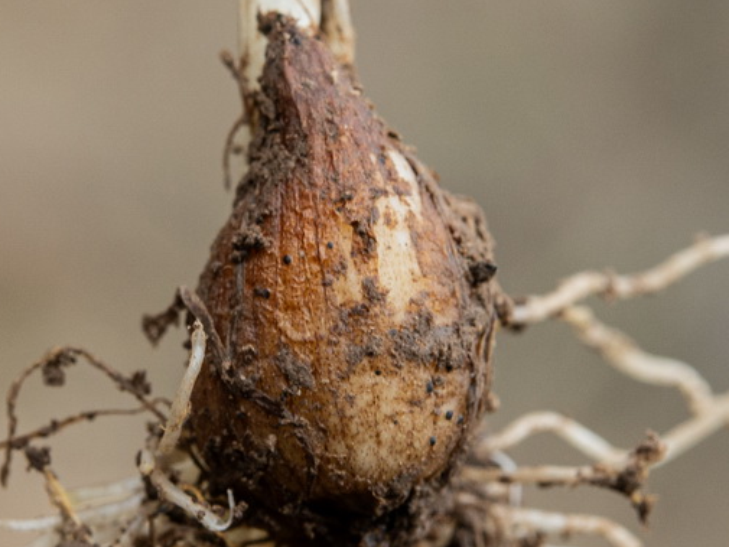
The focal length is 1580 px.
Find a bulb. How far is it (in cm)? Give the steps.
Location: (339, 302)
Endpoints: (318, 38), (348, 501)
Size in the image = √((348 − 318)² + (501 − 38)²) = 464 px
Real size ≈ 3.4 cm
Distance from the camera = focal length × real size / size in the image = 1580 × 3.4 / 464 = 11.6 cm
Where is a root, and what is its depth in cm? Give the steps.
Location: (172, 440)
Endpoints: (184, 511), (194, 322)
Size in the image = √((194 − 184)² + (511 − 322)²) = 189 px
Real size ≈ 1.4 cm
Distance from the camera = focal length × real size / size in the image = 1580 × 1.4 / 189 = 11.7 cm
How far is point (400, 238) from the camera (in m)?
0.116
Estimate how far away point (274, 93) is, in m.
0.121
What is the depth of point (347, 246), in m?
0.115
